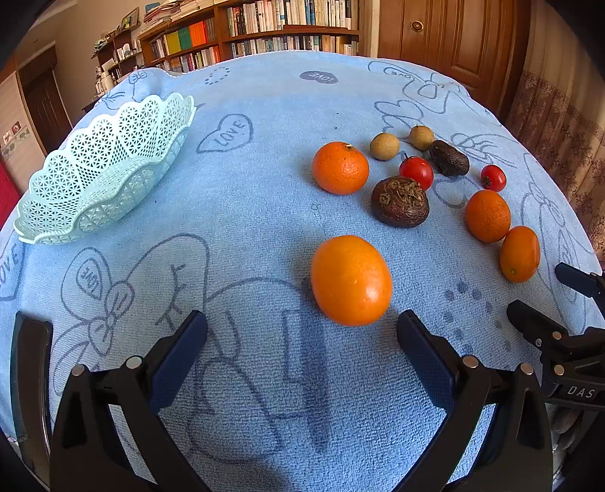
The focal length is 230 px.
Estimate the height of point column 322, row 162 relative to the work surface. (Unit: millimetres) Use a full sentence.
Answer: Relative to the work surface, the height of point column 322, row 162 is 25 mm.
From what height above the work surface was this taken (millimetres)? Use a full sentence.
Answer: The camera is 109 mm above the work surface.
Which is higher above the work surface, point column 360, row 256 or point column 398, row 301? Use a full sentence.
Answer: Of point column 360, row 256 and point column 398, row 301, point column 360, row 256 is higher.
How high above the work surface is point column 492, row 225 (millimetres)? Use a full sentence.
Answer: Relative to the work surface, the height of point column 492, row 225 is 20 mm.
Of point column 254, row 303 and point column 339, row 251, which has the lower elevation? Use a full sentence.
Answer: Of point column 254, row 303 and point column 339, row 251, point column 254, row 303 is lower.
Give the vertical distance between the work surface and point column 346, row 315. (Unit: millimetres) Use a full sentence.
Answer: Relative to the work surface, the height of point column 346, row 315 is 18 mm.
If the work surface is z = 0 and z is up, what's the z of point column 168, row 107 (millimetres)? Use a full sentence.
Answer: Point column 168, row 107 is 47 mm above the work surface.
